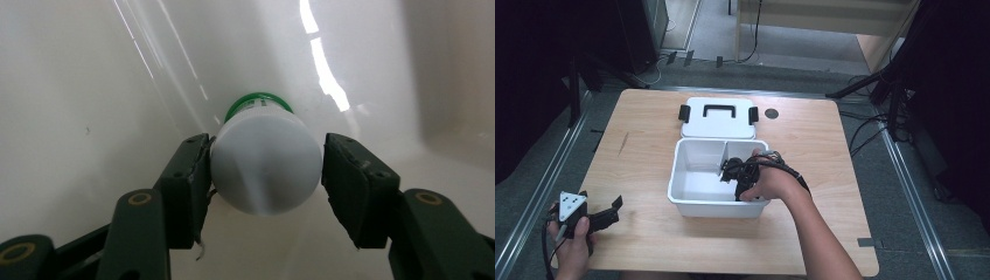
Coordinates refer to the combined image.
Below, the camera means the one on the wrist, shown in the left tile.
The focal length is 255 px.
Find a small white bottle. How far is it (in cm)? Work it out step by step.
Location: (265, 162)
Opposite edges: (223, 197), (301, 120)
Size in the image = sqrt((301 - 223)**2 + (197 - 120)**2) = 110 px
Real size ~ 3.7 cm
Depth = focal length * real size / size in the image = 255 * 3.7 / 110 = 8.6 cm
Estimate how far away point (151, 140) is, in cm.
13.4
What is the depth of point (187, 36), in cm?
12.9
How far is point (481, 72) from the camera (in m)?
0.128
